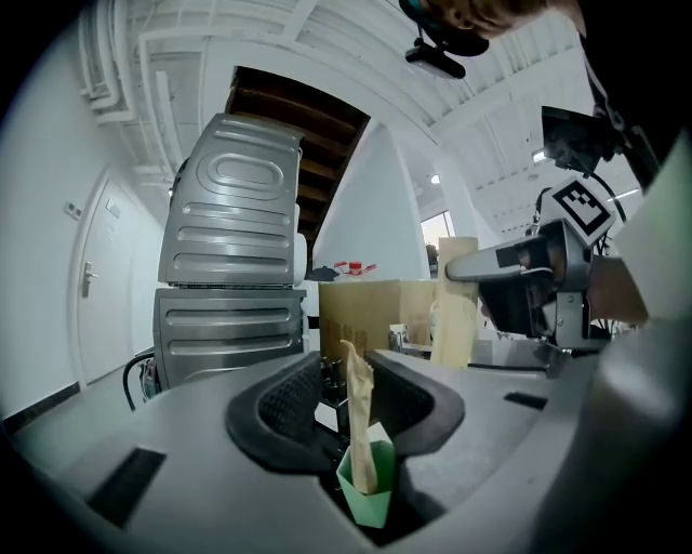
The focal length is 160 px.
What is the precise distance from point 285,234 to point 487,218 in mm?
5104

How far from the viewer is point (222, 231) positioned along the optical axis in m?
0.467

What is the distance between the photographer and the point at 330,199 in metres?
1.757

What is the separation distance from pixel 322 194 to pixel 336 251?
0.684m

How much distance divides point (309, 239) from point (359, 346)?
1668 mm

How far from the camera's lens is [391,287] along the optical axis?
51.3 centimetres

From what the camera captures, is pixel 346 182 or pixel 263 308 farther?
pixel 346 182

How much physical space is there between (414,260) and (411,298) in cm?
60.8

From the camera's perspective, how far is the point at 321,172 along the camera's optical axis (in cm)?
151.4

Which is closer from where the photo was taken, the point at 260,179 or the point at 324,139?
the point at 260,179

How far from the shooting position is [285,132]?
63.9 cm

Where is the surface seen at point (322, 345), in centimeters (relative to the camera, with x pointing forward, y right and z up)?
(87.0, -12.2, -39.4)

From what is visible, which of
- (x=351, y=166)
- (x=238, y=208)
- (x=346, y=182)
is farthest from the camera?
(x=346, y=182)

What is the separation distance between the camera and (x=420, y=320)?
21.11 inches

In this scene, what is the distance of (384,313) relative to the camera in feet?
1.731

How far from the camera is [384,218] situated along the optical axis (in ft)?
4.207

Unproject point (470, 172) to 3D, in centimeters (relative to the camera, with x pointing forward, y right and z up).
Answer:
(201.3, 207.5, 169.6)
